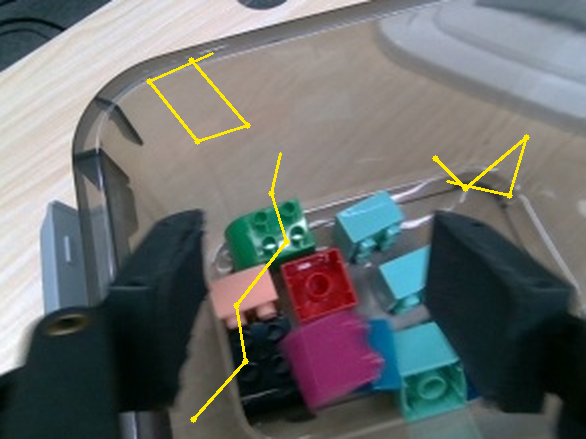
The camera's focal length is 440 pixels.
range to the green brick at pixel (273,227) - 24.2 centimeters
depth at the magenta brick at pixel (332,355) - 20.1 centimeters
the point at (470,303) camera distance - 8.6 centimeters
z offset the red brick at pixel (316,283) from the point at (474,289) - 14.3 centimeters
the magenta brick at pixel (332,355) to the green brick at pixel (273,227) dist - 7.7 centimeters
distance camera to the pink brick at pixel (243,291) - 21.9 centimeters
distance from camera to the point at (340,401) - 22.5 centimeters
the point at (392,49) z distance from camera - 18.1 centimeters
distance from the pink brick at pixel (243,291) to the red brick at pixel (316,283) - 3.8 centimeters
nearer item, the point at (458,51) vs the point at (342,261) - the point at (458,51)
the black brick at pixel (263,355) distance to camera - 21.7 centimeters
